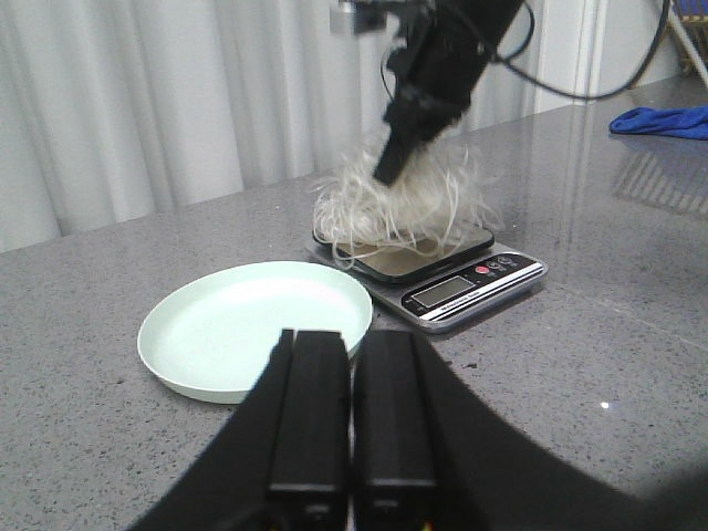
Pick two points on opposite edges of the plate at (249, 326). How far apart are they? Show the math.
Physical size ≈ 17.7 cm
Edge pixels: (149, 369), (359, 283)
Size in pixels = √((359 − 149)² + (369 − 283)²) = 227 px
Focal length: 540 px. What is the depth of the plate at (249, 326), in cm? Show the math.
Depth = focal length × physical size ÷ size in pixels = 540 × 17.7 ÷ 227 = 42.1 cm
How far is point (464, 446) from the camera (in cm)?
7.4
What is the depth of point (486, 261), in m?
0.491
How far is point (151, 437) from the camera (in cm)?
35.0
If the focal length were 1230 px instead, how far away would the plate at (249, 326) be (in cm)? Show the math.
Depth = focal length × physical size ÷ size in pixels = 1230 × 17.7 ÷ 227 = 95.9 cm
